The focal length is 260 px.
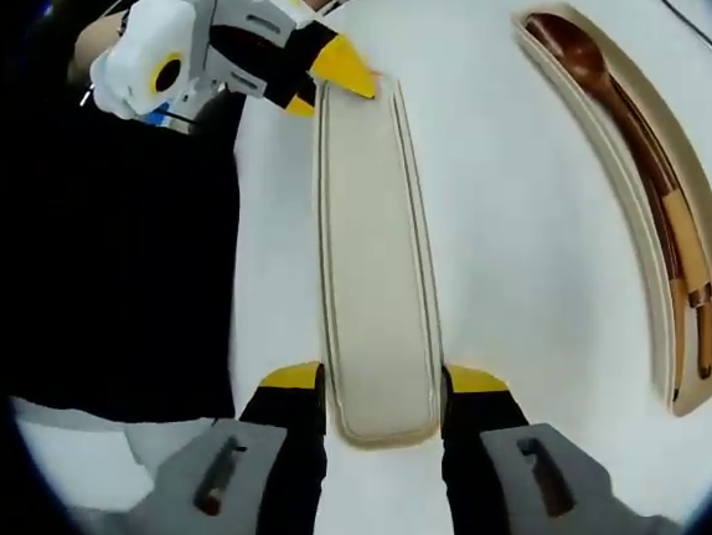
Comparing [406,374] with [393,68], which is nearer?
[406,374]

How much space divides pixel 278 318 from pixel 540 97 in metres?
0.238

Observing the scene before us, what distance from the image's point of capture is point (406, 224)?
13.2 cm

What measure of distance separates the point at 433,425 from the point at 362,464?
0.253 ft

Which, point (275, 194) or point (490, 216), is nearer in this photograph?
point (490, 216)

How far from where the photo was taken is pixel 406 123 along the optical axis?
14.3 centimetres

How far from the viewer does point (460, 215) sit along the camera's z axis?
12.4cm

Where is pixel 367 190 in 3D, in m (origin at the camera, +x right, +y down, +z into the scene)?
(0.006, -0.041, 0.137)

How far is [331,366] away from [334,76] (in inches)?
6.49

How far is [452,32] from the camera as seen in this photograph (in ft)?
0.423

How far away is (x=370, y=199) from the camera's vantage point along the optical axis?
0.136m

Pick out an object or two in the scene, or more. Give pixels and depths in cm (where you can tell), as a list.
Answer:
- brown wooden spoon (588, 66)
- long beige case lid (375, 258): 13.0 cm

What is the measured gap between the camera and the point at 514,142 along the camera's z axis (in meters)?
0.107

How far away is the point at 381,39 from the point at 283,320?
0.261m

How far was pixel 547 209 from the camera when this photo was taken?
97 mm

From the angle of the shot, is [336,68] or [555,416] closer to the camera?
[555,416]

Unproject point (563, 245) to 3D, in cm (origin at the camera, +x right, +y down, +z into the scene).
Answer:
(9.3, -0.9, 9.1)

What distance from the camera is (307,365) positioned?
0.103 m
